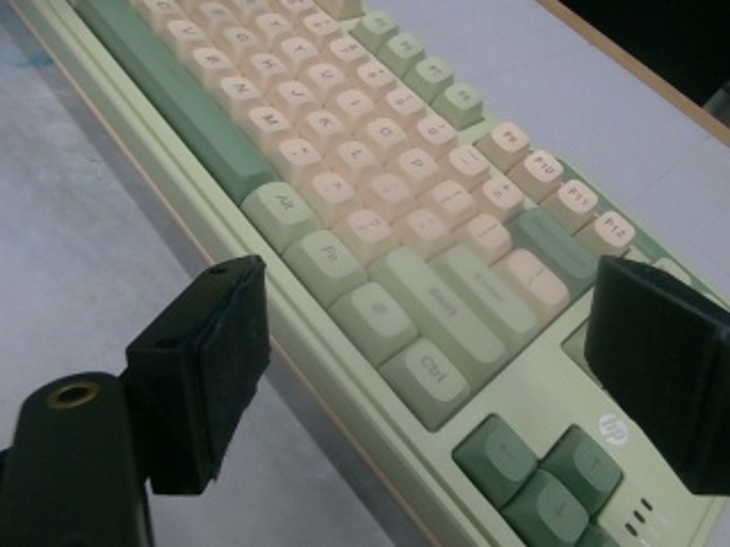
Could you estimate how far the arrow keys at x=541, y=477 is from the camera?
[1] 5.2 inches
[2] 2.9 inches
1
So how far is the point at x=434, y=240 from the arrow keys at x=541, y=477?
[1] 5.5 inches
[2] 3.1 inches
2
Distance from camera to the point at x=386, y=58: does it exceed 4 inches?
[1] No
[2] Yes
2
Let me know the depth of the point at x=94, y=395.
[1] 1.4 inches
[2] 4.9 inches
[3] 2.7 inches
3
